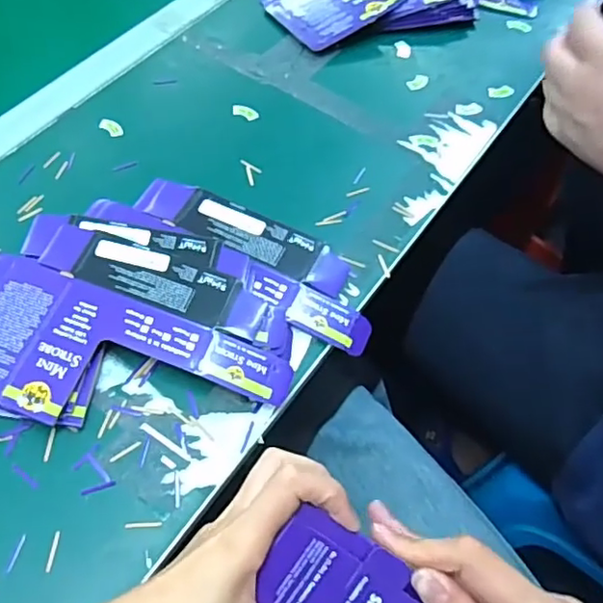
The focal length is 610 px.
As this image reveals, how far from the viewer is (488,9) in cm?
63.6

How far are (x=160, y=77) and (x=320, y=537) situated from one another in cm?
41.5

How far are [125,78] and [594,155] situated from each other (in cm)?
38.2

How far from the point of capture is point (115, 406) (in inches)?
14.36

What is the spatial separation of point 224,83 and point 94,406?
12.53 inches

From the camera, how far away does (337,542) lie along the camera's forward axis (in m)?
0.292

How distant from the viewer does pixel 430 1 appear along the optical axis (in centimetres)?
60.2

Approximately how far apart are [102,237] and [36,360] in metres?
0.101

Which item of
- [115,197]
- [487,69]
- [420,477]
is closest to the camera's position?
[115,197]

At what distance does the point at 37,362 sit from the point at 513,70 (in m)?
0.496

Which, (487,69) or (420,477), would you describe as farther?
(487,69)

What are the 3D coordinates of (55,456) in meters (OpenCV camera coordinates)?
(-0.146, 0.091, 0.342)

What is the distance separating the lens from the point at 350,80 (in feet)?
1.828

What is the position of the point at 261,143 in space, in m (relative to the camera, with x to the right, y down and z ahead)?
(-0.037, -0.134, 0.506)

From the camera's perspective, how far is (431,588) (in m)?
0.288

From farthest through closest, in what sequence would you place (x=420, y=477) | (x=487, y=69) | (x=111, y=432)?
(x=487, y=69), (x=420, y=477), (x=111, y=432)

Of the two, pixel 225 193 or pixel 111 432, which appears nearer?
pixel 111 432

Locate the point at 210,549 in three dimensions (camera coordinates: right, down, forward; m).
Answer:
(-0.044, 0.114, 0.284)

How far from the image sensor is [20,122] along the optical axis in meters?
0.479

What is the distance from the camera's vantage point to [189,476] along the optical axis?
35.3 cm

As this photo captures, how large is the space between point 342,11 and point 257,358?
1.244 feet

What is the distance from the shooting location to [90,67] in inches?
20.63
